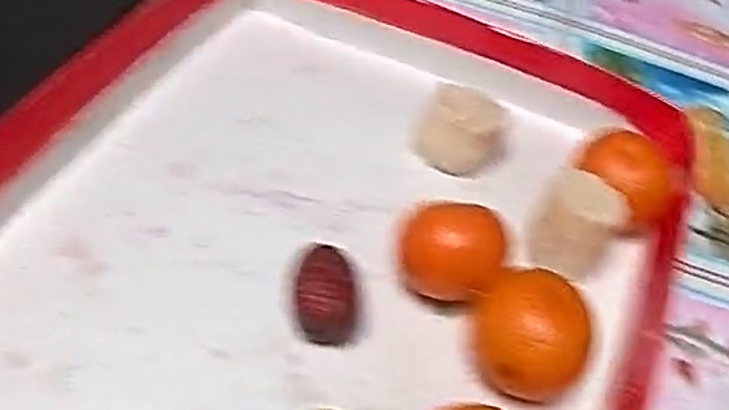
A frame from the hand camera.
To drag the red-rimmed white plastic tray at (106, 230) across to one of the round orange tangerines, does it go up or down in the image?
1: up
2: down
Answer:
2
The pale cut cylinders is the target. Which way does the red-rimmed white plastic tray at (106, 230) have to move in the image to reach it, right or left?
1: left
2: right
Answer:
2
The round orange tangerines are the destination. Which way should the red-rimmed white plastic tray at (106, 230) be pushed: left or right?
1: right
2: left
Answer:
1
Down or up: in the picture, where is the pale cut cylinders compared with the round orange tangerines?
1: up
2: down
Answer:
1
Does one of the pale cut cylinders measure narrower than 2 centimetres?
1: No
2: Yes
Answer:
1
